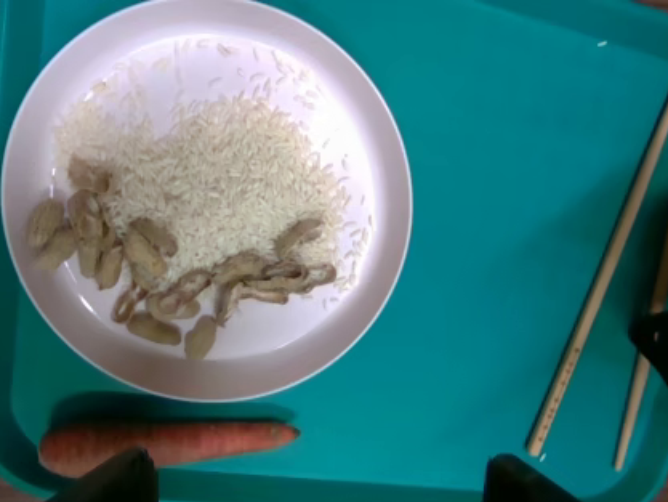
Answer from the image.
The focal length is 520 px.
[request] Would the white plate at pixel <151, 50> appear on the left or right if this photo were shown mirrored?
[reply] right
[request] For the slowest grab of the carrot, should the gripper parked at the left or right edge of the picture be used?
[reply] right
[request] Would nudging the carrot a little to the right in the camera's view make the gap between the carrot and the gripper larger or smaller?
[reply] smaller
